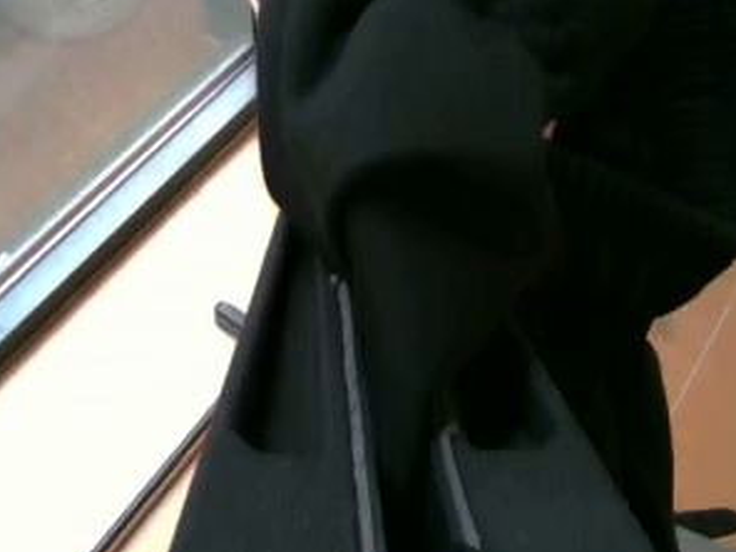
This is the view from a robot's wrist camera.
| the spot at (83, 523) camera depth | 125 cm |
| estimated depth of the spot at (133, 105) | 140 cm |
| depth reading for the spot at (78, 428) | 133 cm |
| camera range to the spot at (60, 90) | 121 cm |
